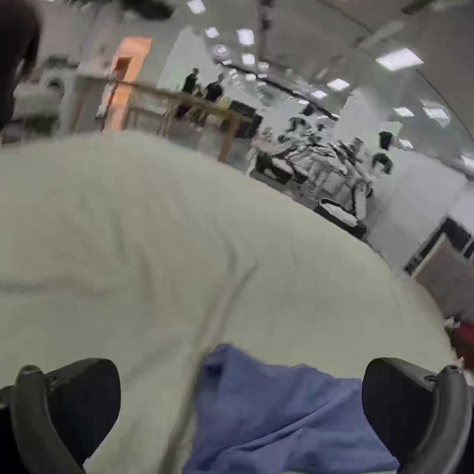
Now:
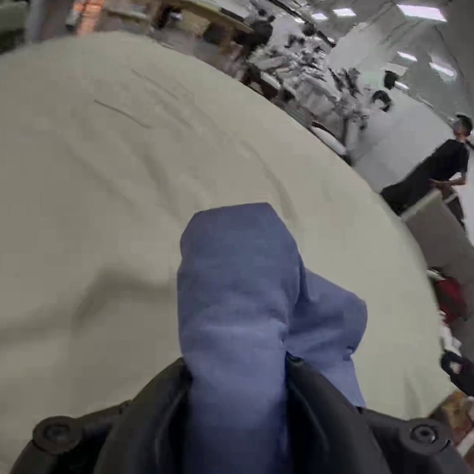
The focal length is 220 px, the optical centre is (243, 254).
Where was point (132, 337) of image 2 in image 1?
[69, 312]
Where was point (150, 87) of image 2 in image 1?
[139, 176]
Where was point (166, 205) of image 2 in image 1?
[119, 251]
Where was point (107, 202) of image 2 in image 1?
[83, 245]
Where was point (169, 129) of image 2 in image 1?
[142, 207]
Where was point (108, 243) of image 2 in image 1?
[75, 265]
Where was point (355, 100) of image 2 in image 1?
[357, 168]
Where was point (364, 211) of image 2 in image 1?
[349, 268]
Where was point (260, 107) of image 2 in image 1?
[245, 187]
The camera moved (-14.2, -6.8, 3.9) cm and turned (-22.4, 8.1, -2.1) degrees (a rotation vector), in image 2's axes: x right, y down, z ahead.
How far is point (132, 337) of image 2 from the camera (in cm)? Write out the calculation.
In image 1: (69, 312)
Lens distortion: too large to triangulate
Depth ≈ 12.6 cm
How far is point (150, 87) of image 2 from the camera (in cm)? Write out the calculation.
In image 1: (139, 176)
Lens distortion: too large to triangulate
Depth ≈ 30.8 cm
